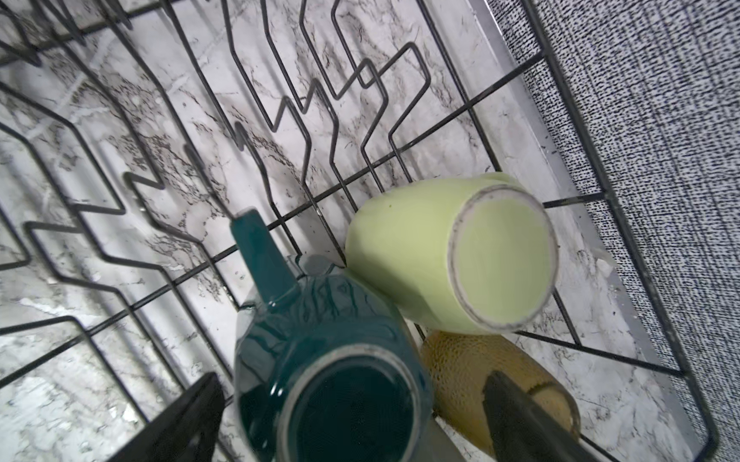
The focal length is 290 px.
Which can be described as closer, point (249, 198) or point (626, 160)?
point (249, 198)

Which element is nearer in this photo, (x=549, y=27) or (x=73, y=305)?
(x=73, y=305)

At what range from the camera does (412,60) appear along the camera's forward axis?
0.841 feet

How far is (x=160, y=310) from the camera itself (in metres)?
0.189

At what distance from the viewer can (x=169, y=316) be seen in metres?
0.191

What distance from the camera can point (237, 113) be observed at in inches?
8.12

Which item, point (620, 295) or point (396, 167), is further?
point (620, 295)

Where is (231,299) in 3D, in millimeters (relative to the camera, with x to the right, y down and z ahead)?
(-101, 46, 203)

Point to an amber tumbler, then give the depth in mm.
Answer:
(455, 370), 193 mm

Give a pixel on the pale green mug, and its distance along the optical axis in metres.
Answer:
(442, 255), 0.115 metres

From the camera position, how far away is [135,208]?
0.184 m

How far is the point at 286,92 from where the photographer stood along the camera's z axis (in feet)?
0.717

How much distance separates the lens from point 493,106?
0.288 metres

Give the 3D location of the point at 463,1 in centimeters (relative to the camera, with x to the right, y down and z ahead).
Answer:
(8.9, -20.7, 27.9)

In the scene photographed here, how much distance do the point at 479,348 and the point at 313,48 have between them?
0.240m

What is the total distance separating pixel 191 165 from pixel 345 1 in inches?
6.97

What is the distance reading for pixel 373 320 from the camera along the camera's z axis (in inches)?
3.89

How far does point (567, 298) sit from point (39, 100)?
0.466 m

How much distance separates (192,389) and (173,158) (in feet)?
0.550
